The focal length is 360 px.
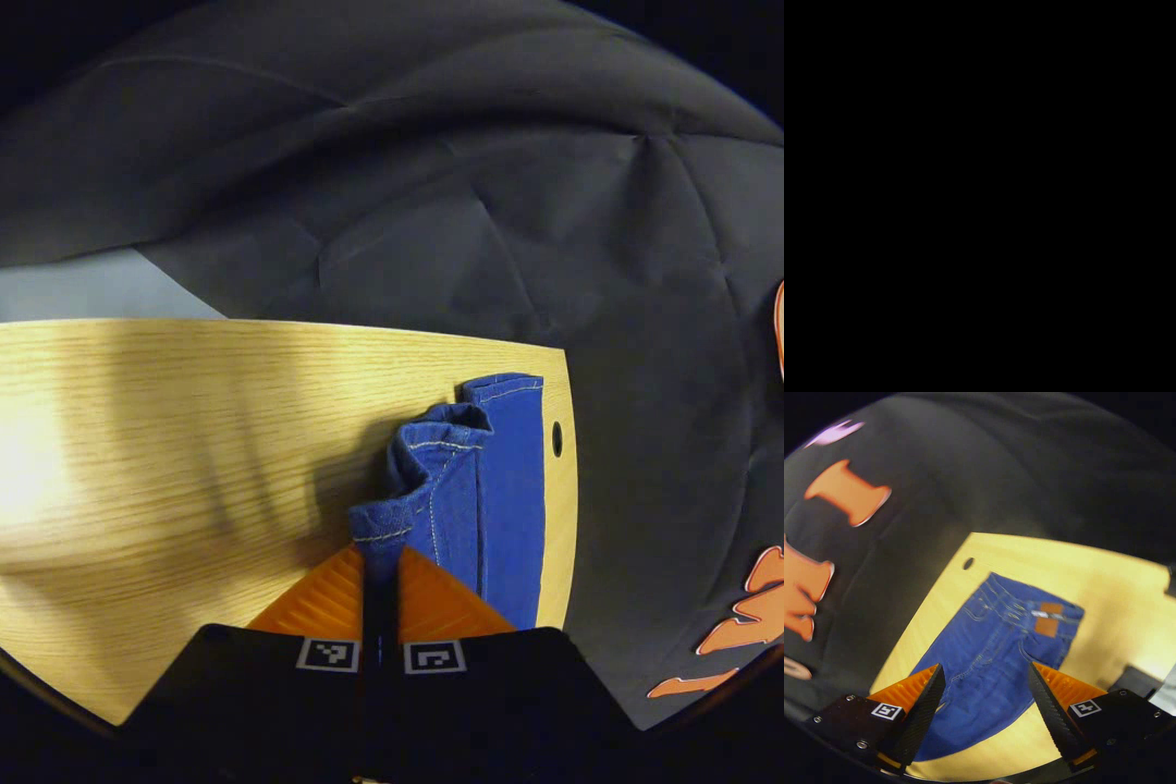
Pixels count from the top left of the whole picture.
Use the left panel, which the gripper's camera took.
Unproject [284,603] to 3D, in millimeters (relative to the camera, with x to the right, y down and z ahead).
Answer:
(-34, 75, 87)

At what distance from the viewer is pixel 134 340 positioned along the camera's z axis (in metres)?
0.099

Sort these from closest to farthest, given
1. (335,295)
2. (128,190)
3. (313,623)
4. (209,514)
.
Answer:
1. (313,623)
2. (209,514)
3. (128,190)
4. (335,295)

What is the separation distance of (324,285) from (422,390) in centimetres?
58.7

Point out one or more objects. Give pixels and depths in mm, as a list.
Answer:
- wooden table (122, 436): 92 mm

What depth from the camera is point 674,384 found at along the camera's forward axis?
0.499m

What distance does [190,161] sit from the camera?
0.345m

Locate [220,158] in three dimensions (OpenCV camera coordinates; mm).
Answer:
(-254, -403, 364)

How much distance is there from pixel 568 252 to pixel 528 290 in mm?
125

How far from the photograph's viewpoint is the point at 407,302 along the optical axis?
714 mm

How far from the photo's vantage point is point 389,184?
0.522m

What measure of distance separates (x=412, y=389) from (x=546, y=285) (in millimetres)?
538

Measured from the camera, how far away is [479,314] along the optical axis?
69.9 centimetres

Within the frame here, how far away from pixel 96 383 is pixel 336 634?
0.117m

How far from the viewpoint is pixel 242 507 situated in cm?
12.6

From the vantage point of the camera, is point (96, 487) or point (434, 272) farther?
point (434, 272)

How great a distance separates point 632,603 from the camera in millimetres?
547

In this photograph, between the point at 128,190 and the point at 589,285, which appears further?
the point at 589,285
